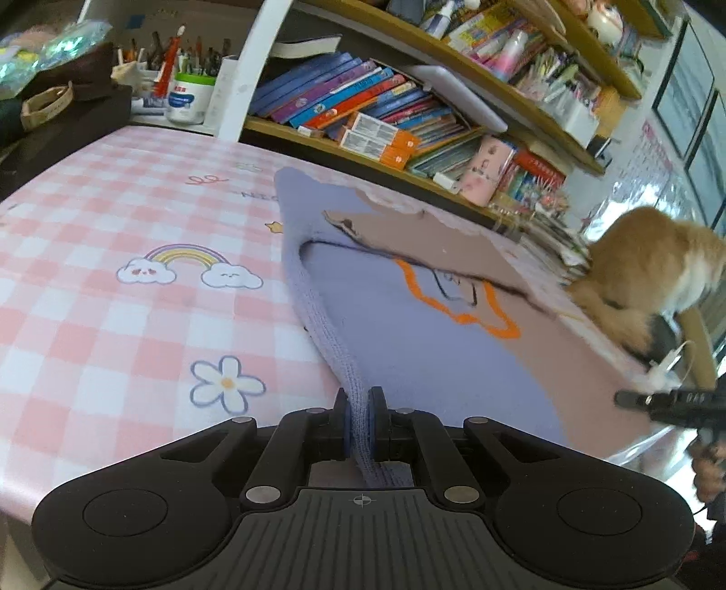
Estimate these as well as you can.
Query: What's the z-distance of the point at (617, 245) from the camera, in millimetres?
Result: Around 585 millimetres.
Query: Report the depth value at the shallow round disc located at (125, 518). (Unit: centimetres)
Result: Around 4.2 centimetres.
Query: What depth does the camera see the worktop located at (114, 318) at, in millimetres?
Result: Around 153 millimetres.
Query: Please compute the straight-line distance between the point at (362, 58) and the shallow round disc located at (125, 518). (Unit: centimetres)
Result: Around 80.0 centimetres.
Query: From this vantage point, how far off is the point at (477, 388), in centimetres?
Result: Around 21.0 centimetres.
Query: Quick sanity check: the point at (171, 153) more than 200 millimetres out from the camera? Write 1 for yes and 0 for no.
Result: 1
